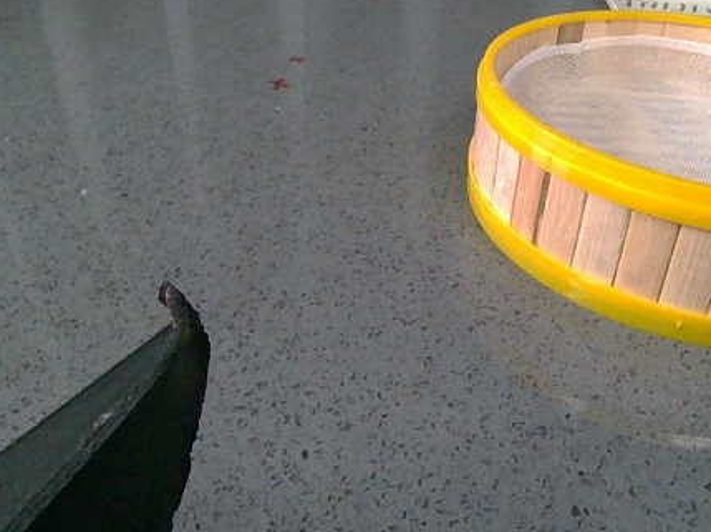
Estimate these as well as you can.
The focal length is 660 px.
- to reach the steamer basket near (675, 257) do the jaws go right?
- yes
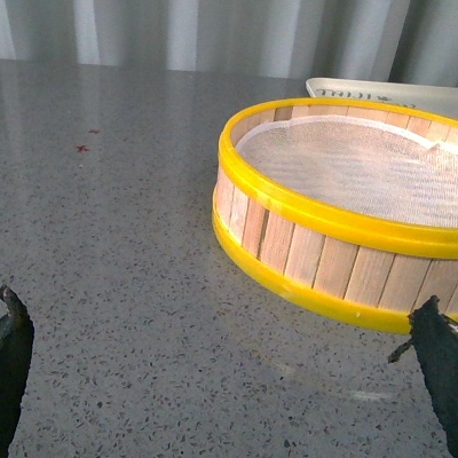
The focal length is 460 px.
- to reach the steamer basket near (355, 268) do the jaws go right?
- yes
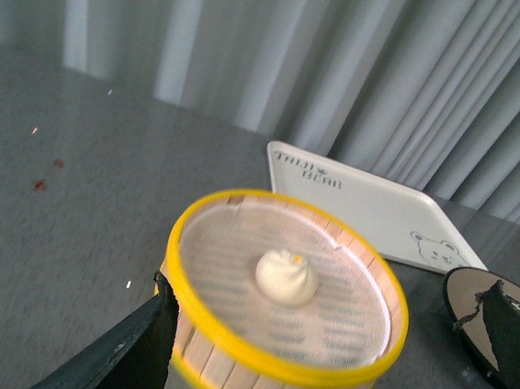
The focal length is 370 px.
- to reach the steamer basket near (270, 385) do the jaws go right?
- no
